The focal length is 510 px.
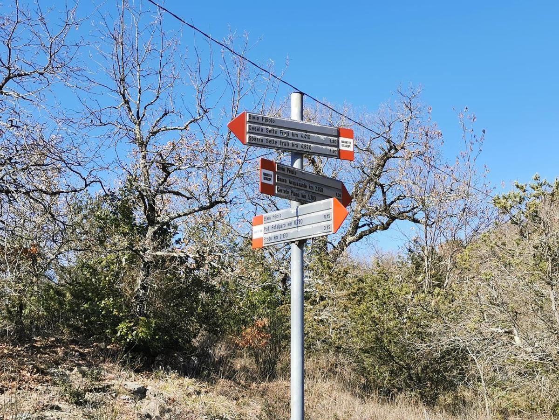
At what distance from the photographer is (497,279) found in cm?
739

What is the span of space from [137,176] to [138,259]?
5.31 ft

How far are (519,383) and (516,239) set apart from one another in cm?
204

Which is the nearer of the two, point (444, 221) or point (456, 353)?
point (456, 353)

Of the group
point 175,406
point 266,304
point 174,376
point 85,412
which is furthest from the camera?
point 266,304

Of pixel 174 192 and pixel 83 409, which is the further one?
pixel 174 192

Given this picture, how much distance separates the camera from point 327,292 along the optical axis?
1017 cm

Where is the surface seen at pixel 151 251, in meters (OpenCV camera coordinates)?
(-2.44, 0.80, 9.74)

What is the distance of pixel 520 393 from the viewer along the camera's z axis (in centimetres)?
729

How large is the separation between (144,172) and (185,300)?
8.91 feet

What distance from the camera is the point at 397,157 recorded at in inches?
652

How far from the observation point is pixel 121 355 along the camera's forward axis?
29.7 ft

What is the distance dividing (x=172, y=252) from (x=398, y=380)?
16.0ft

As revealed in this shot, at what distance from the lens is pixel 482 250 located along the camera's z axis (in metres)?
7.65

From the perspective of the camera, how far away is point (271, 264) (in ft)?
39.8

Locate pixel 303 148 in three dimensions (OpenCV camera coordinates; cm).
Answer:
(20, -53, 442)

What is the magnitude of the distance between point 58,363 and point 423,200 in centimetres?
1002

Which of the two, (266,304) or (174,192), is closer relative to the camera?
(174,192)

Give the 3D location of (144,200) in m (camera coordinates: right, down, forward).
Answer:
(-2.63, -0.19, 9.92)

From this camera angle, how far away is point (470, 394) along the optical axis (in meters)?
8.80

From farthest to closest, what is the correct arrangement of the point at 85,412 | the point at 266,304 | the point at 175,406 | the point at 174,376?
1. the point at 266,304
2. the point at 174,376
3. the point at 175,406
4. the point at 85,412

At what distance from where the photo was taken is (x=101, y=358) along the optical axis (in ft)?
29.2

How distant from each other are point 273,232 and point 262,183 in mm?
503
